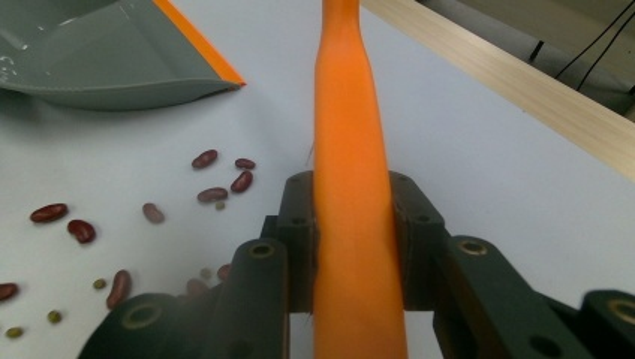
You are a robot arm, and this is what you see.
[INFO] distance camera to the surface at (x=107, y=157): 19.5 centimetres
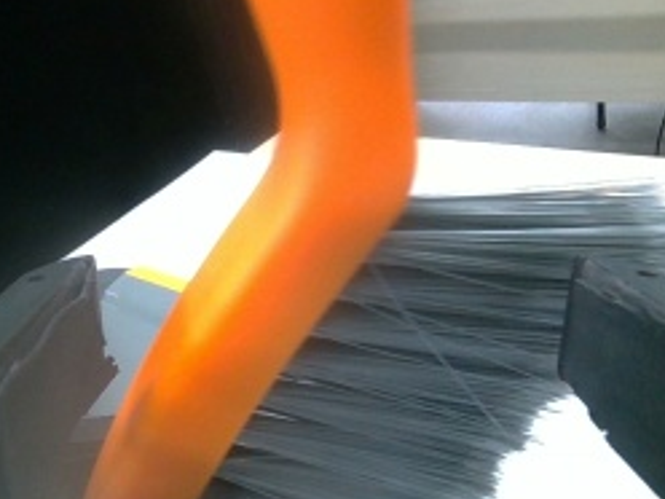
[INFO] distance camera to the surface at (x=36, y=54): 86.7 centimetres
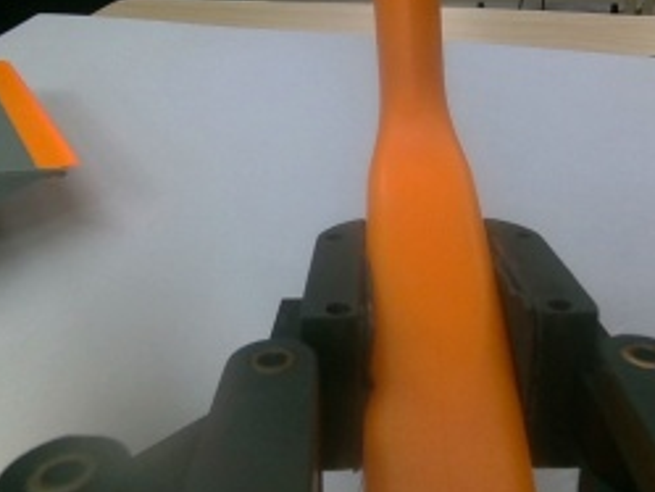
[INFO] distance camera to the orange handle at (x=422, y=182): 11.4 centimetres
